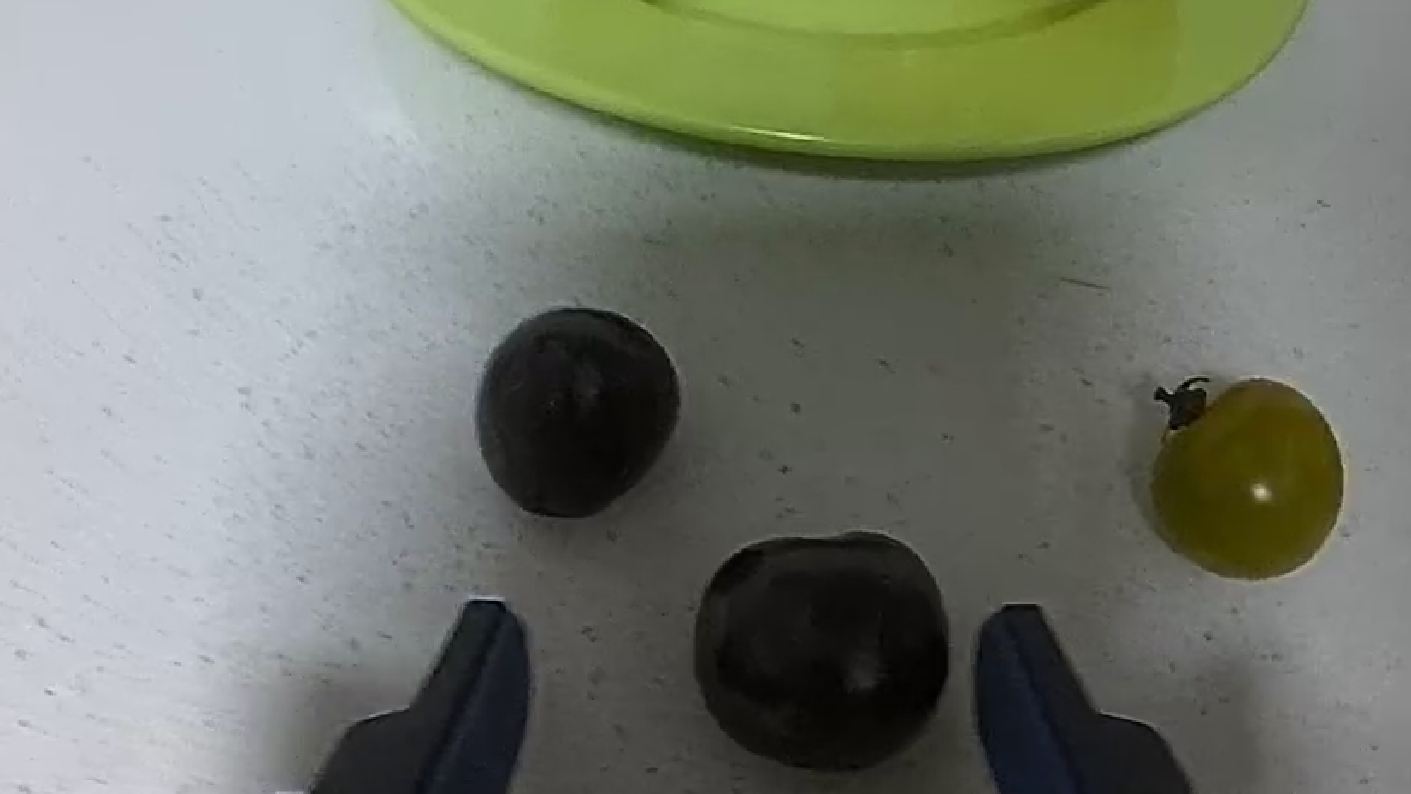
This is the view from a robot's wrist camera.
To nest the glossy dark fruit at [825, 645] onto the green tomato at [1252, 461], which horizontal direction must the glossy dark fruit at [825, 645] move as the camera sees it: right or left? Right
With a gradient filter shading the lower part of the frame, which of the green tomato at [1252, 461] or the glossy dark fruit at [825, 645] receives heavier shading? The glossy dark fruit
Which direction, right or left as seen in the image, should the green tomato at [1252, 461] be nudged to get it closer to the glossy dark fruit at [825, 645]? Left
